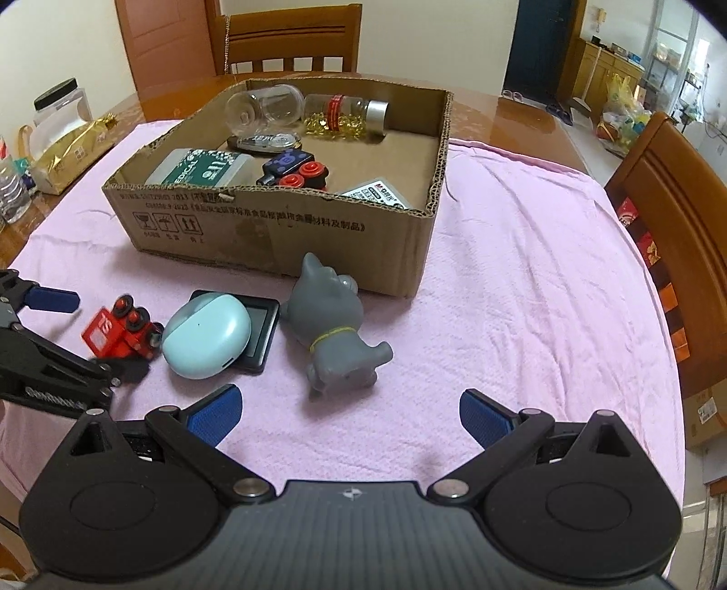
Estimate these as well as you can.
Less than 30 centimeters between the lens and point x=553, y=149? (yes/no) No.
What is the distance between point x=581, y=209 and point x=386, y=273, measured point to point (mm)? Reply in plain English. In the real scene, point x=581, y=209 and point x=386, y=273 are separated by 263 millimeters, point to point.
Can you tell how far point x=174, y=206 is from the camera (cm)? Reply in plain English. The estimated depth of point x=174, y=206 from the camera is 20.3 centimeters.
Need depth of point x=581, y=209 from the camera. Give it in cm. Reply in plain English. Point x=581, y=209 appears at a camera distance of 29.9 centimeters.
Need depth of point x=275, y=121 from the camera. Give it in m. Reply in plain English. From the viewpoint of this photo, point x=275, y=121 is 0.342 meters away.
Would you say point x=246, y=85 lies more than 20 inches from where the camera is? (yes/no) No.
